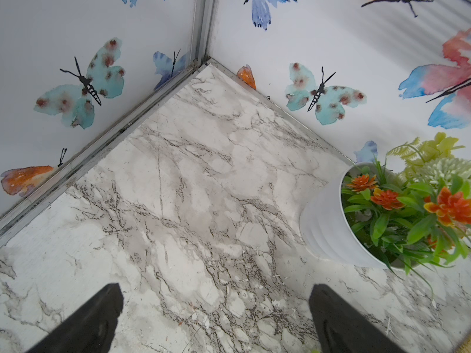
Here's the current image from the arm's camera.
Q: 0.07 m forward along the gripper axis — would that still leave it short of the plant located at column 428, row 199? Format: JSON
A: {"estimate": true}
Q: Quick one: lateral offset from the jaws to the plant located at column 428, row 199 (m)? Format: JSON Count left as positive.
A: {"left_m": -0.19}
